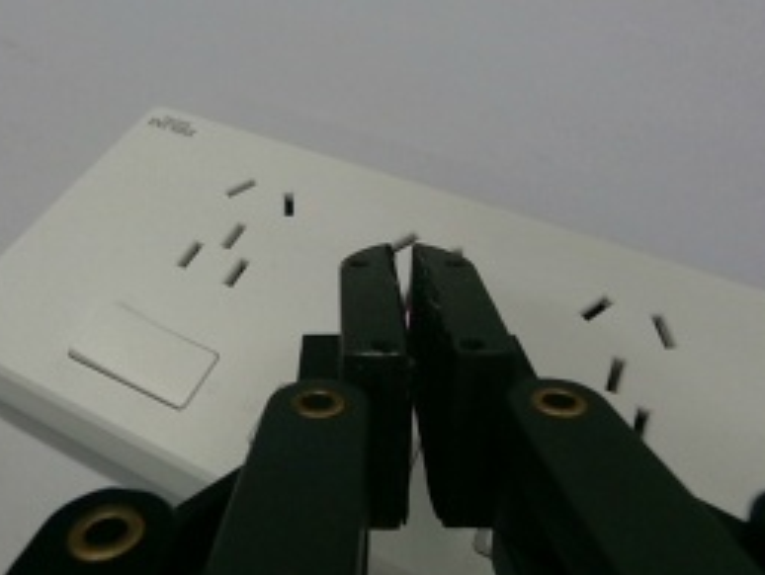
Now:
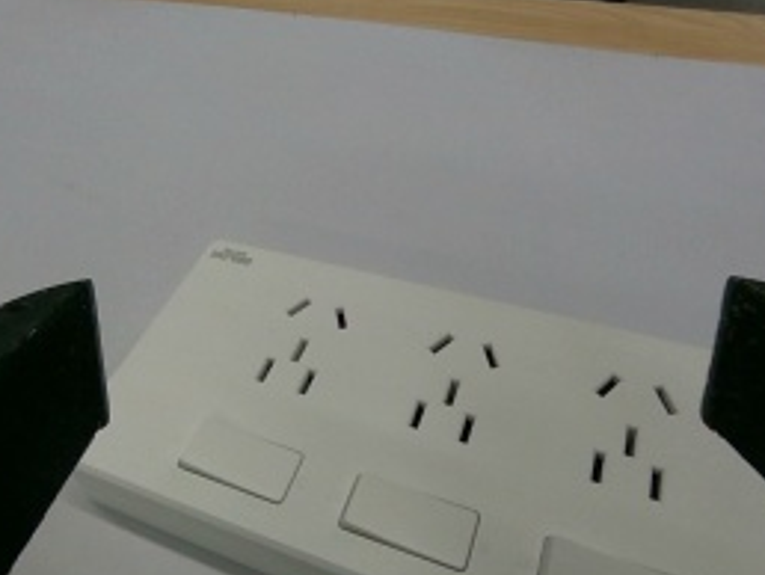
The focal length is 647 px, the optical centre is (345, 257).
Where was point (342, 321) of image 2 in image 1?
[289, 208]
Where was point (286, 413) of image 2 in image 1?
[206, 306]
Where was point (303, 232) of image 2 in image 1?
[268, 115]
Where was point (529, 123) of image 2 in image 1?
[542, 18]
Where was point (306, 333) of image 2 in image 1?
[245, 217]
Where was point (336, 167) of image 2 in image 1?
[315, 48]
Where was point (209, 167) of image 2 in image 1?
[170, 36]
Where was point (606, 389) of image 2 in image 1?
[593, 313]
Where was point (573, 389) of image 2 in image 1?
[555, 309]
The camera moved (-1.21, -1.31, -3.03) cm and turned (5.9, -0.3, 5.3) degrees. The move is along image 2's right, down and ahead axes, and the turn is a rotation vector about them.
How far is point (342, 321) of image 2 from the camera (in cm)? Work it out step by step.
In image 1: (289, 208)
Lens distortion: small
With the camera's turn undone = (289, 208) rotated by (-5.9, 0.3, -5.3) degrees = (291, 280)
Parallax in x = 291 - 342 = -51 px
Pixels from centre = 291 - 345 = -54 px
Depth = (focal length * move right - pixels from centre * move ahead) / parallax = (647 * (-1.21) - (-54) * (-3.03)) / (-51) = (-782.87 - 163.62) / (-51) = -946.49 / (-51) = 18.6 cm
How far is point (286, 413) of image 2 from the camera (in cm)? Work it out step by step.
In image 1: (206, 306)
Lens distortion: small
With the camera's turn undone = (206, 306) rotated by (-5.9, 0.3, -5.3) degrees = (216, 386)
Parallax in x = 216 - 286 = -70 px
Pixels from centre = 216 - 345 = -129 px
Depth = (focal length * move right - pixels from centre * move ahead) / parallax = (647 * (-1.21) - (-129) * (-3.03)) / (-70) = (-782.87 - 390.87) / (-70) = -1173.74 / (-70) = 16.8 cm
